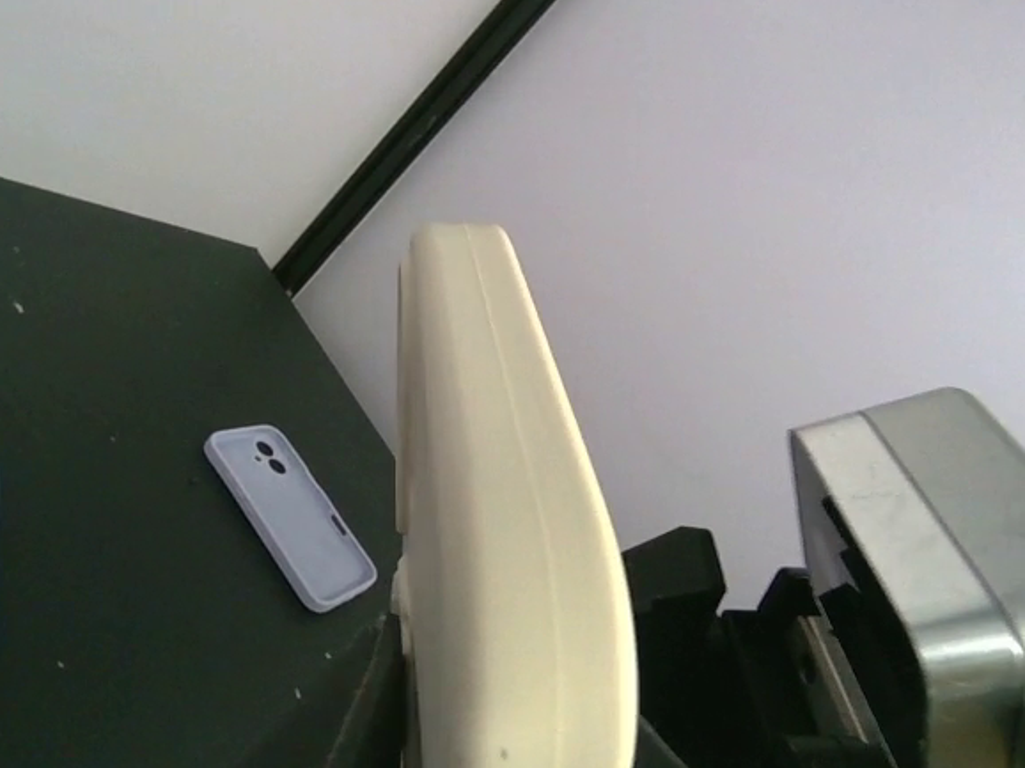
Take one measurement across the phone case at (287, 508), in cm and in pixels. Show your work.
Physical size: about 15.1 cm
Endpoints: (235, 430), (348, 598)
Apparent size = sqrt((348 - 235)^2 + (598 - 430)^2) = 202 px
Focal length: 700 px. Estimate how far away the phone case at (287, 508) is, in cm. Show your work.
Depth = focal length * physical size / apparent size = 700 * 15.1 / 202 = 52.3 cm
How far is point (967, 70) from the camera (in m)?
0.526
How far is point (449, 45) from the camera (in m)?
0.683
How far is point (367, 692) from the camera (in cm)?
7.3
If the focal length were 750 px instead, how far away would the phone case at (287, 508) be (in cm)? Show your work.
Depth = focal length * physical size / apparent size = 750 * 15.1 / 202 = 56.1 cm
